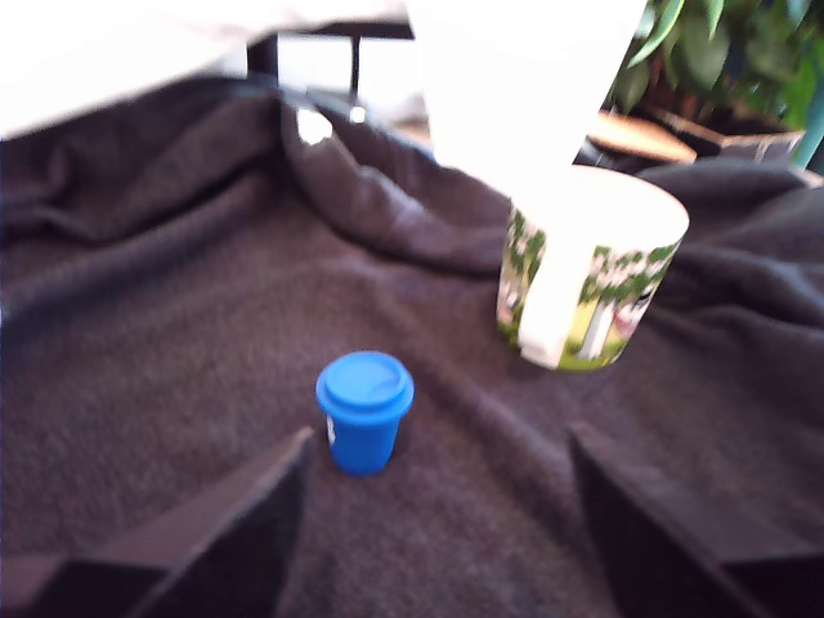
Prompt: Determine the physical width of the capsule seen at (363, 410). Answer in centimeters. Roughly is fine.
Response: 3

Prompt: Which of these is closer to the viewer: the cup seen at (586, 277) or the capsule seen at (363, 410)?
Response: capsule

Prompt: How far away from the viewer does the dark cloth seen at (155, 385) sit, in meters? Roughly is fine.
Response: 0.25

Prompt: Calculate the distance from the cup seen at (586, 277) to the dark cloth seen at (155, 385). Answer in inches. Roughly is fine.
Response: 8

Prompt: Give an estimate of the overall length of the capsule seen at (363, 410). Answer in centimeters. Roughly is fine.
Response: 5

